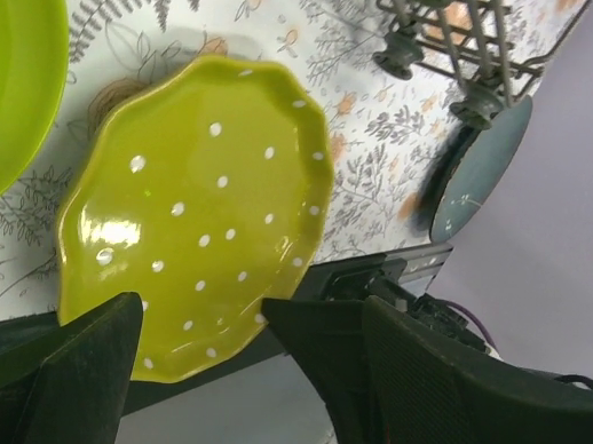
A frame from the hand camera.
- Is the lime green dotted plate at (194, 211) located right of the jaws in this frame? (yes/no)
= no
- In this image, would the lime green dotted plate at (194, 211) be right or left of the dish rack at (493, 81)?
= left
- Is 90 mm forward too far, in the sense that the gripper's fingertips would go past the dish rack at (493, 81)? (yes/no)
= no
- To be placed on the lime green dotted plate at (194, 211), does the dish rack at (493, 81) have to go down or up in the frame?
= down
